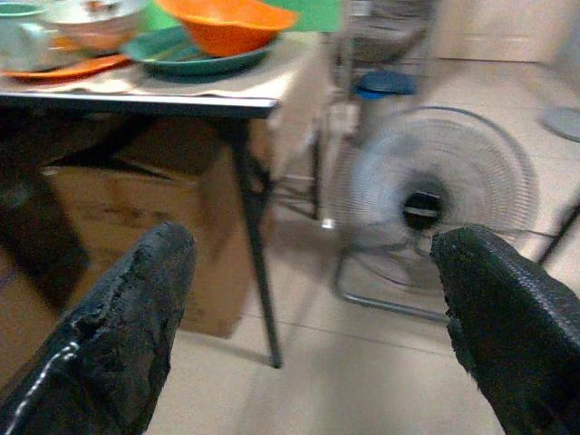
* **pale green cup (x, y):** (19, 33)
